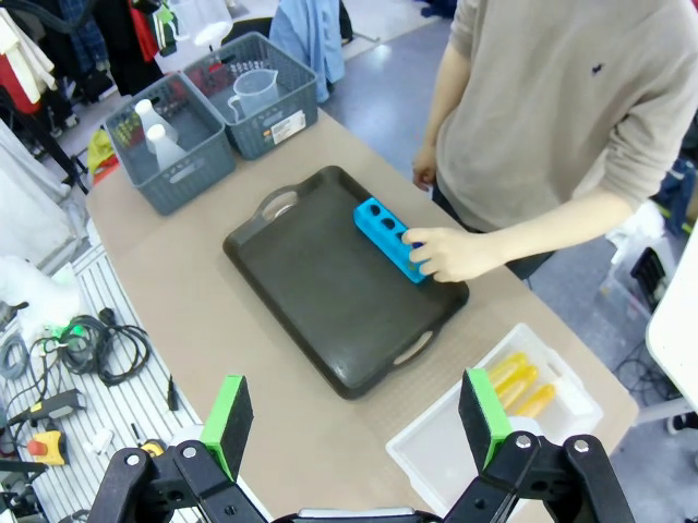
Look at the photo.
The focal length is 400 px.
> how far away is the spot at (188, 147) from the camera in this shot
2.8 feet
> Which lies at the greater depth: the spot at (590, 291) or the spot at (149, 316)?
the spot at (590, 291)
> Please estimate how far the spot at (68, 268) lies from the spot at (61, 90).
7.5 feet
> Find the depth of the spot at (578, 314).
5.1 feet
> Which has the lower depth value, the spot at (61, 90) or the spot at (68, 268)?
the spot at (68, 268)
> Say the depth of the spot at (146, 69).
5.1 feet
> Any idea how far the spot at (149, 316) is from the spot at (590, 291)?
5.8 feet
